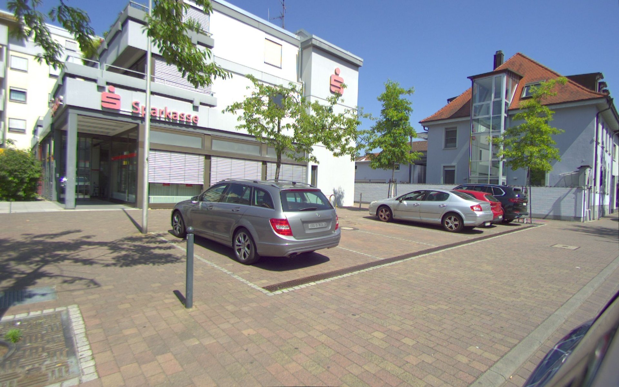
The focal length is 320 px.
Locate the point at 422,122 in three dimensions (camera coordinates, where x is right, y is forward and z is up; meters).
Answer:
(10.19, 27.93, 5.63)

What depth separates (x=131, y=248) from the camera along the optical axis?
6.28 m

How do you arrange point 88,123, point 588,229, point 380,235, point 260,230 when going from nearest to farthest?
point 260,230, point 380,235, point 88,123, point 588,229

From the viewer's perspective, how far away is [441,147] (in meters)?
27.2

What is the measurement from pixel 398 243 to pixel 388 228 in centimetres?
254

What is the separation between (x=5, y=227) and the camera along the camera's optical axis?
7562 millimetres

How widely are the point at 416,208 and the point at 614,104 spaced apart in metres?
19.3

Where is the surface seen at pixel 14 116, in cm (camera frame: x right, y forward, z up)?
(-2611, 2867, 633)

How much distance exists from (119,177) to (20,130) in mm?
14590

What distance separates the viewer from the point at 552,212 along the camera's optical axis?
755 inches

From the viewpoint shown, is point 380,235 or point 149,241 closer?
point 149,241

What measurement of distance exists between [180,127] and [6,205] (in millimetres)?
7149

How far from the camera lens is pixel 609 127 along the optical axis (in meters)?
23.3

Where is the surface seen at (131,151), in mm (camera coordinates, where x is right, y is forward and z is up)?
(-8265, 15177, 1759)

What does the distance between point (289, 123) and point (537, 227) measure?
11.4 metres

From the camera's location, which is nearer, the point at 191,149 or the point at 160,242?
the point at 160,242

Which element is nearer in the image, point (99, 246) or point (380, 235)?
point (99, 246)

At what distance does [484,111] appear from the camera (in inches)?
995

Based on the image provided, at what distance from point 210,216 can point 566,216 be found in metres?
21.1

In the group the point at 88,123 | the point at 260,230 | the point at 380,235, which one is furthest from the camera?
the point at 88,123

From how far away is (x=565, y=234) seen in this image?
37.6 ft

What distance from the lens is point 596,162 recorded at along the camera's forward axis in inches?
782

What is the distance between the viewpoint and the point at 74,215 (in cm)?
993
